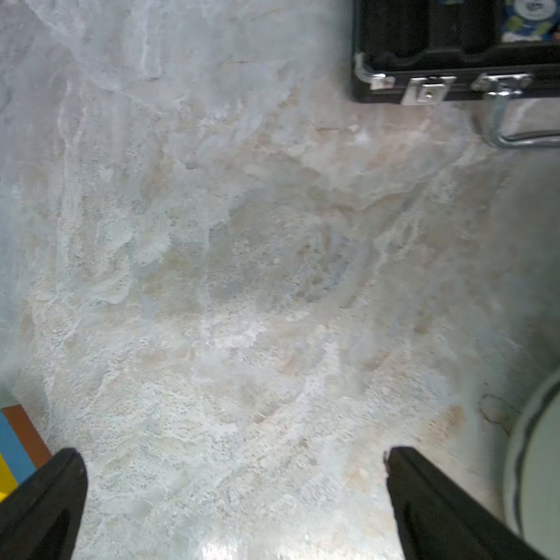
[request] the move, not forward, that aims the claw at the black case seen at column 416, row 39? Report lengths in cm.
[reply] 14.3 cm to the right and 13.8 cm up.
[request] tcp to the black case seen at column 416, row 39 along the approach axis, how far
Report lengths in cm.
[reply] Roughly 24.0 cm.
